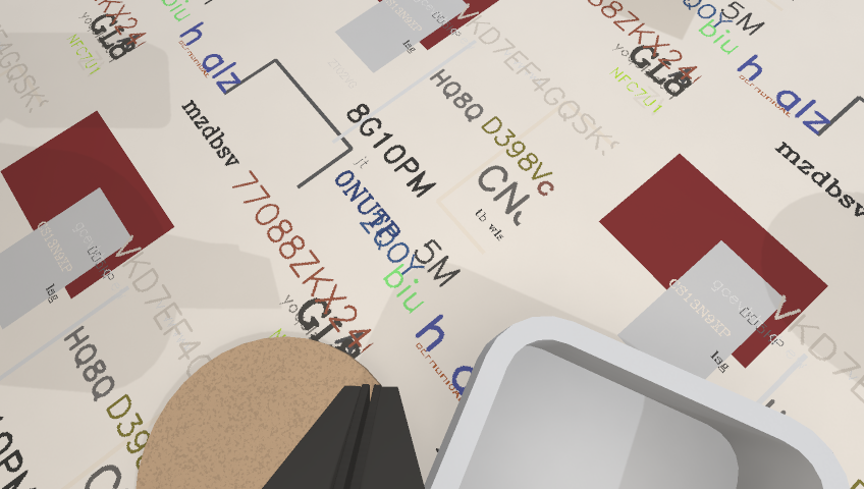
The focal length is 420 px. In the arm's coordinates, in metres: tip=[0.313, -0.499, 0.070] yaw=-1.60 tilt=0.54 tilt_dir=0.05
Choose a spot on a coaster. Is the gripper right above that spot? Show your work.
Coaster: pixel (245, 414)
Going straight down, the gripper lands at: (400, 397)
Error right in the image ≈ -0.061 m
Error up in the image ≈ -0.007 m
Image right, in the arm's axes = (cos(yaw), sin(yaw)) = (cos(-1.60), sin(-1.60)) = (-0.029, -1.000)
Image up, in the arm's axes = (-sin(yaw), cos(yaw)) = (1.000, -0.029)
Move = error right * image right + error up * image up = -0.061 * (-0.029, -1.000) + (-0.007) * (1.000, -0.029) = (-0.005, 0.061) m
Goal = tip + move = (0.313, -0.499) + (-0.005, 0.061) = (0.308, -0.438) m
Length of the move = sqrt((-0.005)^2 + 0.061^2) = 0.061 m
Lined up (within 0.02 m)? 0.061 >= 0.02, so no
